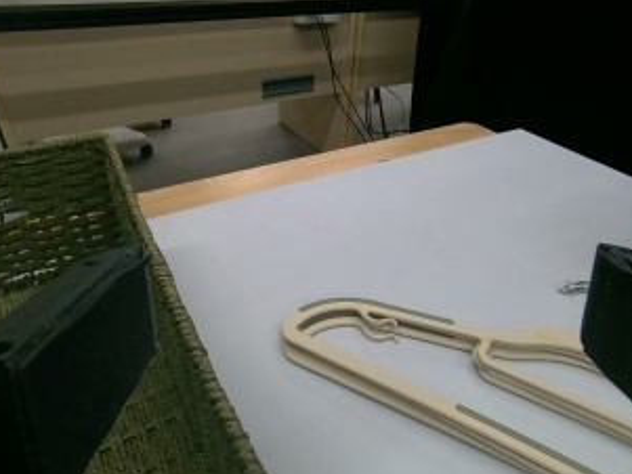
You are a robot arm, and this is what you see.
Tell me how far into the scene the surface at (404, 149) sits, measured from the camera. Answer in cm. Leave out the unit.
69.5
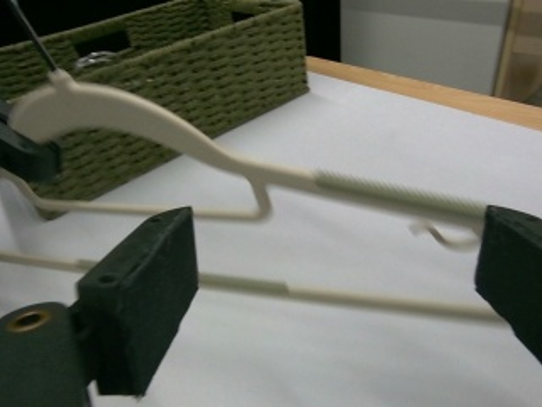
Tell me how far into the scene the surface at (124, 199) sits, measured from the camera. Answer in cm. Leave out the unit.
40.5
